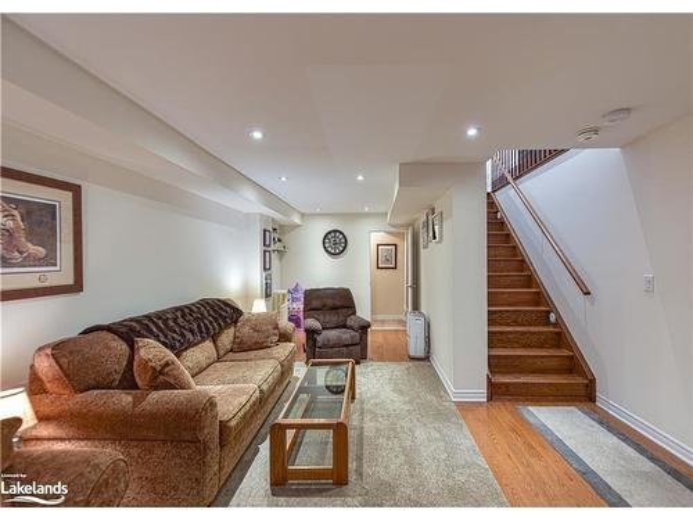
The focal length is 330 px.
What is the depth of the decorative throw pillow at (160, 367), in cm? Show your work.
Opposite edges: (133, 376), (191, 376)
True size ≈ 33.5 cm
Size in the image = 191 - 133 = 58 px
Depth = focal length * true size / size in the image = 330 * 33.5 / 58 = 190.6 cm
